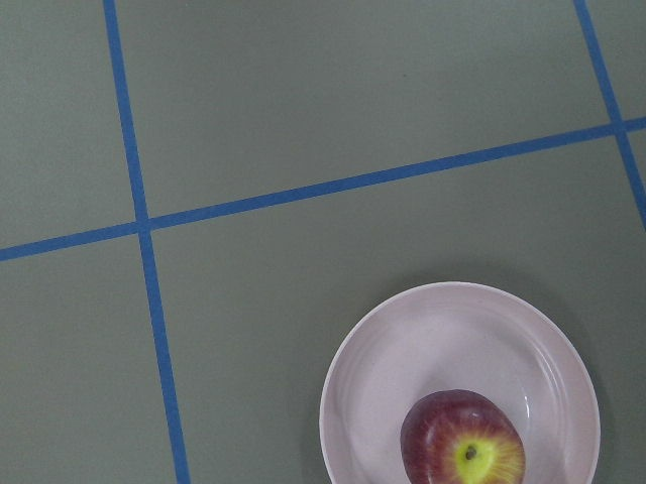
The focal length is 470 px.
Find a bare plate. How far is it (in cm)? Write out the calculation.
Position in the image: (438, 337)
Opposite edges: (324, 383), (590, 383)
Size in the image = 590 - 324 = 266 px
Actual size ≈ 19.2 cm
Distance = focal length * actual size / size in the image = 470 * 19.2 / 266 = 33.9 cm
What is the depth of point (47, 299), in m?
0.375
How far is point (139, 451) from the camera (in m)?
0.359
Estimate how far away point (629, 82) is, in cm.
39.2
